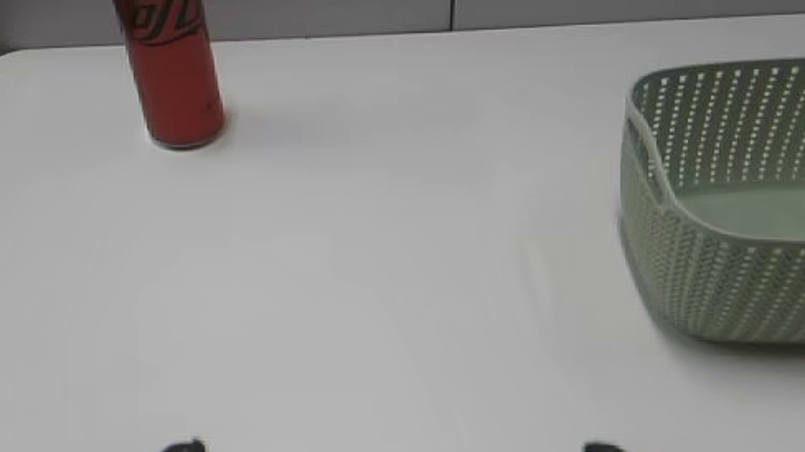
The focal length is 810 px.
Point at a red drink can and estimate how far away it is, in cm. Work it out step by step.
Pixel: (165, 35)
Edge pixels: (126, 42), (205, 22)
Span in the image = √((205 - 126)² + (42 - 22)²) = 81 px
Physical span ≈ 5.1 cm
Depth = focal length × physical span / span in the image = 810 × 5.1 / 81 = 51.0 cm
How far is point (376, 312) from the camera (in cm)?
47.5
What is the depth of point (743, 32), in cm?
71.7
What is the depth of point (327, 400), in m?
0.43
